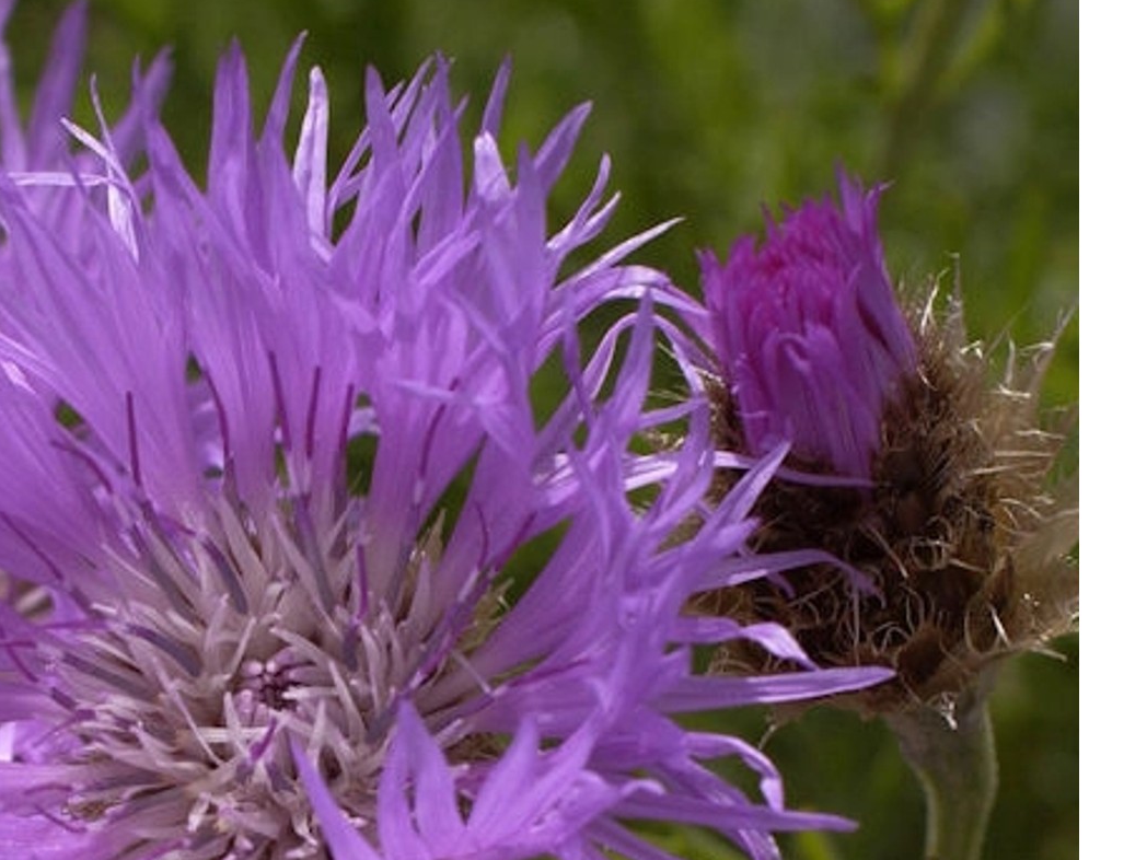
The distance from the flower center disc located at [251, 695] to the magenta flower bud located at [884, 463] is 3.2 cm.
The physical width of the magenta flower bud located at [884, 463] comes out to 1.6 cm.
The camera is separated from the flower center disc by 16.8 cm.
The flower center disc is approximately 2.1 cm in width.
